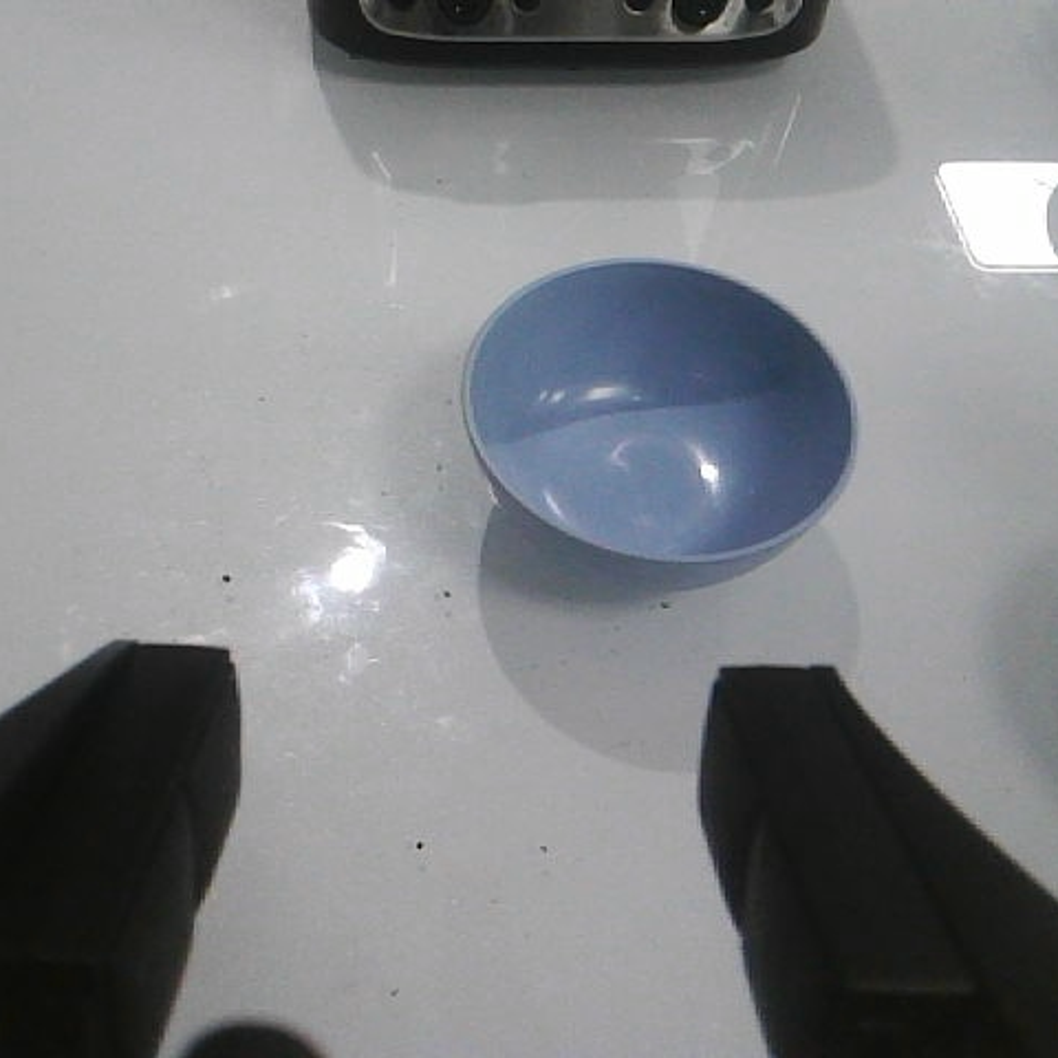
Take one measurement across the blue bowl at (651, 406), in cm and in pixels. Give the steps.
True size ≈ 13.2 cm
Edges: (472, 350), (844, 474)
Apparent size = √((844 - 472)² + (474 - 350)²) = 392 px
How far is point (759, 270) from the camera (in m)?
0.49
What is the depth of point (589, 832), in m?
0.34
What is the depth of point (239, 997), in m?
0.31
